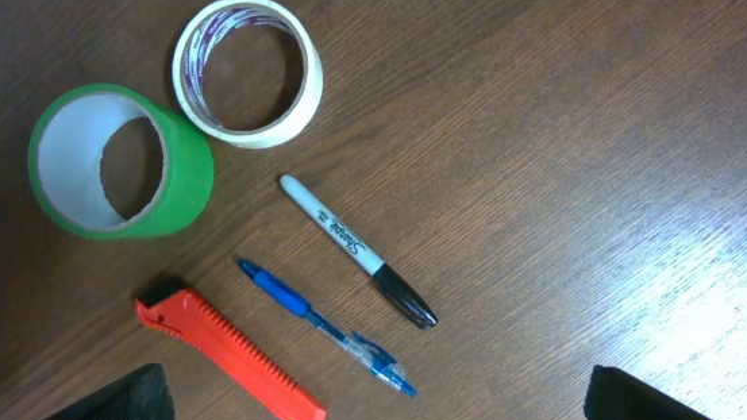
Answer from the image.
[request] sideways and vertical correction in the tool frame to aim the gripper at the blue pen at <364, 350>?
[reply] Left: 1.3 cm, then down: 12.1 cm.
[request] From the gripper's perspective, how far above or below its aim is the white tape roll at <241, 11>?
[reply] Up: 8.1 cm.
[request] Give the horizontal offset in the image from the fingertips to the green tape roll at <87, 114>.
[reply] Left: 18.2 cm.
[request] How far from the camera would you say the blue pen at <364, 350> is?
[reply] 28.6 cm.
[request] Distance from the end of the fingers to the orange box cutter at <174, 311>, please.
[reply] 23.2 cm.
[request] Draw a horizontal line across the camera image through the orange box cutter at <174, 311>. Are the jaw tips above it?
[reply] No.
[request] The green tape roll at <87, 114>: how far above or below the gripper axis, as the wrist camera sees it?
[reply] Up: 2.4 cm.
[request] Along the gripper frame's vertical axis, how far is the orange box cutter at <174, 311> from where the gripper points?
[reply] Down: 9.6 cm.
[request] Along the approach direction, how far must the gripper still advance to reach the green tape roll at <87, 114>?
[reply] 19.7 cm.
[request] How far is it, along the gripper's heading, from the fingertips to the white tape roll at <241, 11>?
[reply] 23.4 cm.
